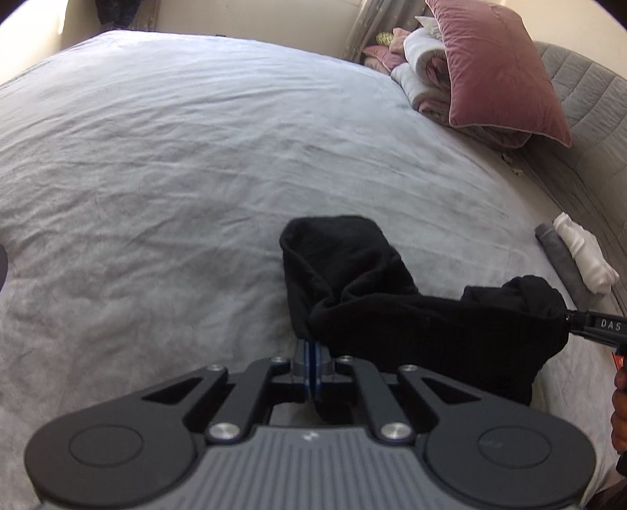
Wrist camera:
Prompt: How far back from the lens is the pink pillow at (501, 66) in centimeters? Write "skip" for anything that's not in the picture.
Response: 53.8 centimeters.

Prompt: Which is nearer to the camera, would you say: the surface at (386, 64) or the surface at (220, 476)?
Response: The surface at (220, 476).

Prompt: Is the gap between the camera and the grey bedsheet at (156, 156) smaller than 50 centimeters? Write "skip" for anything that's not in the picture.
Response: Yes.

Prompt: how far between the surface at (214, 148) and the surface at (357, 270)
Answer in centimeters.
Response: 24.9 centimeters.

Prompt: I want to know how far the black garment at (392, 314) is from the camera. Answer in centimeters. Write "skip" for anything that's not in the picture.
Response: 17.2 centimeters.

